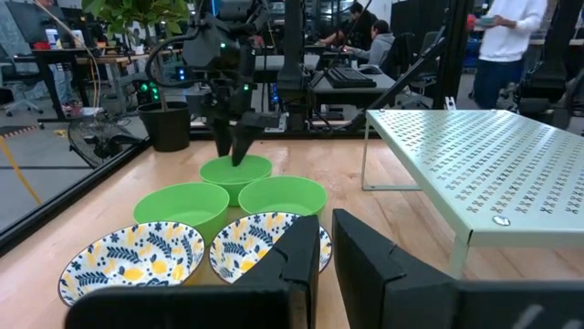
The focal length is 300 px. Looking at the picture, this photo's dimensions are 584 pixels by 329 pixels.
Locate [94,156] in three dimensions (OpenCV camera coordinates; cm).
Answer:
(-168.8, -9.3, 246.8)

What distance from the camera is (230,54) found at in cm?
43.1

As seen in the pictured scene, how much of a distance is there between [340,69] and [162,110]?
88.0cm

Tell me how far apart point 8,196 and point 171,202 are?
107.64 inches

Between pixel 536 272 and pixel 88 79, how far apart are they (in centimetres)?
450.5

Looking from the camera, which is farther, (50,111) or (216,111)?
(50,111)

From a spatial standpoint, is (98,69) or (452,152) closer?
(452,152)

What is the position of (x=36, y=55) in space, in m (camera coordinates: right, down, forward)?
(-2.966, -1.294, 3.365)

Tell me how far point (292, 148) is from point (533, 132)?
46.7cm

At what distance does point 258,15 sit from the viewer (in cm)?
47.1

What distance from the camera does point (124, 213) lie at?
1.483 ft

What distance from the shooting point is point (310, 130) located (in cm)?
78.6

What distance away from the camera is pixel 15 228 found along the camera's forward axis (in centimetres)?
38.8

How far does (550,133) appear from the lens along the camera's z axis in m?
0.35

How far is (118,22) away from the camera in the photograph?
1.867 ft

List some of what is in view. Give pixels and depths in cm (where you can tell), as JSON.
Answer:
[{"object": "table", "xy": [383, 215], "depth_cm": 44.3}, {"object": "floral bowls", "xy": [265, 247]}]

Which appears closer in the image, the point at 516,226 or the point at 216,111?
the point at 516,226

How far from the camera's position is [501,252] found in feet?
1.20
